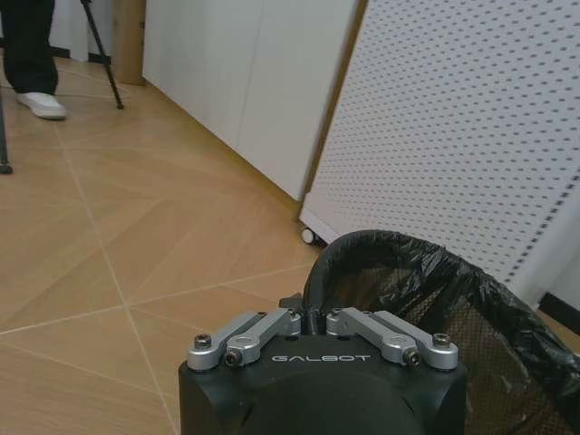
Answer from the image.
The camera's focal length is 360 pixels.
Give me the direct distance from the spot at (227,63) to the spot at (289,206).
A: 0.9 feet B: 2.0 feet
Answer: B
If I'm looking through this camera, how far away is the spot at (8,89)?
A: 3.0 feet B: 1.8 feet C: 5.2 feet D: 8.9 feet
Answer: C
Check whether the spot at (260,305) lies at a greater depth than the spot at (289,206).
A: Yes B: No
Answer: B
